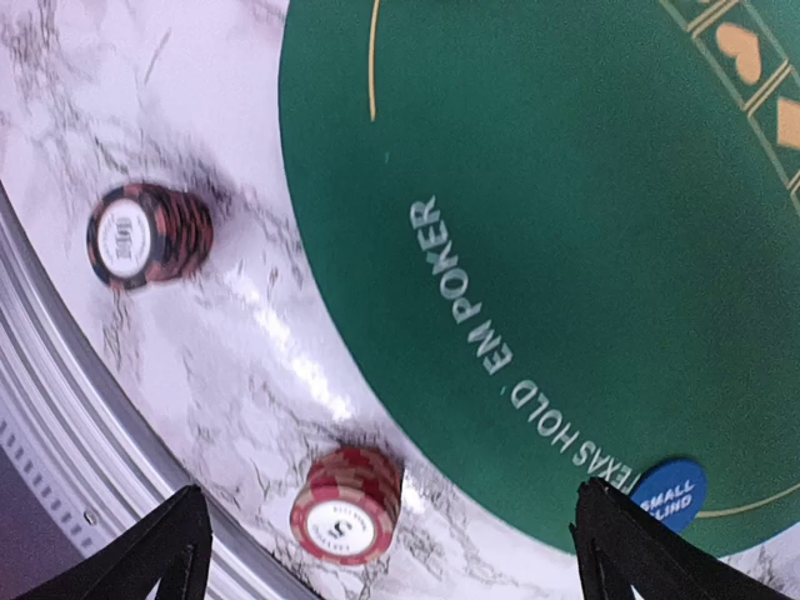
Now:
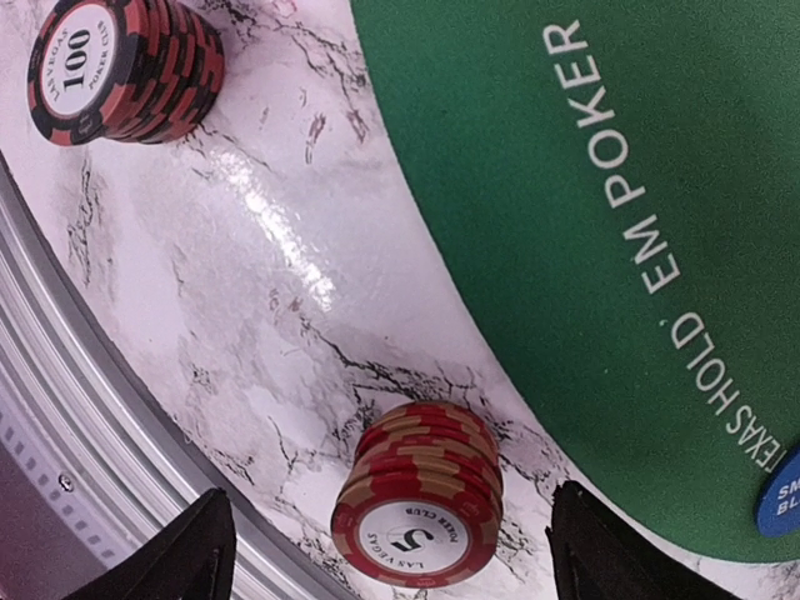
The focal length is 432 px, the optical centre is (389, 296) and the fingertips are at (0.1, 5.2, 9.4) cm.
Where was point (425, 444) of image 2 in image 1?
[344, 468]
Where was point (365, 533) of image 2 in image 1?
[311, 525]
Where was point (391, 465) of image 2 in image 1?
[322, 481]
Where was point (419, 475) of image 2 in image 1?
[339, 487]
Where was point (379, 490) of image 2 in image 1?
[316, 497]
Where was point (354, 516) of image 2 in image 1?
[303, 514]
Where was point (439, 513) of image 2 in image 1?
[353, 511]
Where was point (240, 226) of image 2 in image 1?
[228, 336]
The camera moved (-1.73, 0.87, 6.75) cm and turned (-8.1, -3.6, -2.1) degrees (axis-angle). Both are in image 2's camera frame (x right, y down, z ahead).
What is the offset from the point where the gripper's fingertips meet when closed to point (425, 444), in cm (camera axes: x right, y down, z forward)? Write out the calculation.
Match in image 1: (344, 468)
Lens distortion: too large to triangulate
Depth ~ 9.4 cm
Right of the camera = (x - centre x) * depth / focal length = (425 - 389) * 9.4 / 432 = 0.8 cm
Down from the camera = (y - centre y) * depth / focal length = (444 - 296) * 9.4 / 432 = 3.2 cm
Offset = (right, down, depth) - fingertips = (0.8, 3.2, 9.4) - (0.1, 5.2, 9.4) = (0.7, -2.0, 0.0) cm
Would the fingertips close on that exact spot? maybe
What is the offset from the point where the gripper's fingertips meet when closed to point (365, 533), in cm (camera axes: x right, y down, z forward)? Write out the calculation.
Match in image 1: (311, 525)
Lens distortion: too large to triangulate
Depth ~ 9.0 cm
Right of the camera ~ -0.6 cm
Down from the camera ~ 5.5 cm
Offset = (right, down, depth) - fingertips = (-0.6, 5.5, 9.0) - (0.1, 5.2, 9.4) = (-0.7, 0.3, -0.4) cm
Would the fingertips close on that exact spot? yes
